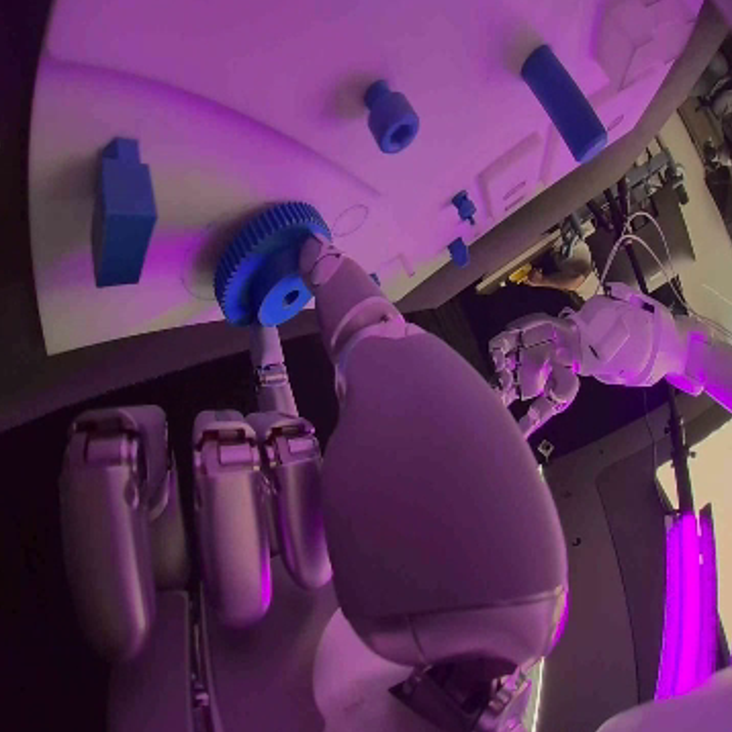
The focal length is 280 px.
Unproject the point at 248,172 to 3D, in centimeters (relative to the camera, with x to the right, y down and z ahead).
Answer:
(-4.0, -5.5, 8.2)

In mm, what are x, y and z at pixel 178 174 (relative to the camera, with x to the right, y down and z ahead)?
(-56, -49, 65)

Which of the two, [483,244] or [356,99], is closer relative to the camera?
[356,99]

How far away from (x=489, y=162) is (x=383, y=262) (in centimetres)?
10.8

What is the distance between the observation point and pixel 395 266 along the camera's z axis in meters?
0.26

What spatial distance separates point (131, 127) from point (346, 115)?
2.34 inches

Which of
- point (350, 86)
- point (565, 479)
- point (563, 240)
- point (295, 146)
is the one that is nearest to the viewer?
point (350, 86)

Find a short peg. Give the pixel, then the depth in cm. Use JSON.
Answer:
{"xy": [393, 117], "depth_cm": 6.2}

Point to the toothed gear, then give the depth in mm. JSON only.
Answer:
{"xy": [272, 260], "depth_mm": 112}

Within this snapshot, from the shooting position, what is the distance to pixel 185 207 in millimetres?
76

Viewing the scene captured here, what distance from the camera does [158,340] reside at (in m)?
0.14

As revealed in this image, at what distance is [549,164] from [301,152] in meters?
0.23

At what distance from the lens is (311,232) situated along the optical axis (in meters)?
0.12

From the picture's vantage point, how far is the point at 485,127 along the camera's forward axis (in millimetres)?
114

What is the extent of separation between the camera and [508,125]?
0.12 m

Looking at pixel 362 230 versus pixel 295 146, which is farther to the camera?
pixel 362 230

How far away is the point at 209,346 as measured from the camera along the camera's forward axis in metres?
0.19

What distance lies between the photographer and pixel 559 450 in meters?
2.77

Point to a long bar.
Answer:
(563, 101)

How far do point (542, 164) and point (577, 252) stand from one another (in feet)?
5.21

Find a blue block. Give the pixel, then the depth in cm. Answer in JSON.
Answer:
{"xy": [123, 211], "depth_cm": 4.0}
